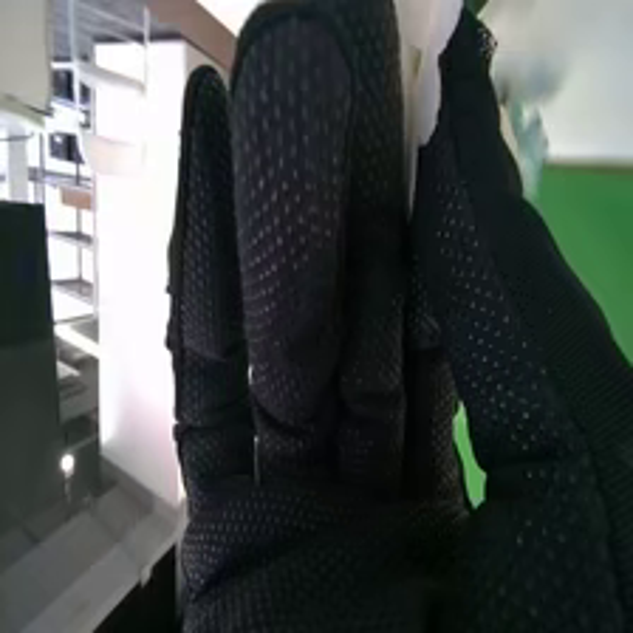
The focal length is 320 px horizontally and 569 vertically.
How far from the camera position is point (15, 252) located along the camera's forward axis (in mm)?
599

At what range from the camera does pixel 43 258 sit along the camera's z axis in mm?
638

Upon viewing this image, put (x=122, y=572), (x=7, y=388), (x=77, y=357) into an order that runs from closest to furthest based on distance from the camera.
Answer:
(x=7, y=388)
(x=122, y=572)
(x=77, y=357)

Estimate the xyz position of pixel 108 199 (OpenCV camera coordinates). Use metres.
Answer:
(-1.947, -0.598, 2.924)

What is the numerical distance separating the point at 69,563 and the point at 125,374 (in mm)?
956

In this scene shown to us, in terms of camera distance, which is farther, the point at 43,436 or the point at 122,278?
the point at 122,278

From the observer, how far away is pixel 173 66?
102.21 inches

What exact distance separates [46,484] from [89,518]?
2844mm

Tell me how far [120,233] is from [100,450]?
131.0 cm

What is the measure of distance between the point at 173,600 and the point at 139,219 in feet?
6.61

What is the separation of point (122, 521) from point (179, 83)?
7.478ft

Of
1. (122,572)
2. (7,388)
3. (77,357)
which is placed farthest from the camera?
(77,357)

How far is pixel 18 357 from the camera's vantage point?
61.3cm

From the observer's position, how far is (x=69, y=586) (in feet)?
8.17

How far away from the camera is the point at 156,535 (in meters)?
2.90

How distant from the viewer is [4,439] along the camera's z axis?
1.986ft

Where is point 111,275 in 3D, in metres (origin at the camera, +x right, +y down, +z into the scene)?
(-1.961, -0.206, 2.987)

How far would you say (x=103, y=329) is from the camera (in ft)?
10.09

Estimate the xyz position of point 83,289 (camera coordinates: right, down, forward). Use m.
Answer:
(-2.839, -0.167, 3.801)

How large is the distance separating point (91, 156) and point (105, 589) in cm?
188.9

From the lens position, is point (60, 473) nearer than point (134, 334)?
Yes

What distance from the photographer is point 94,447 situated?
348.9 centimetres

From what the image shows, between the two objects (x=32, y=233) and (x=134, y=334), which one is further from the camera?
(x=134, y=334)
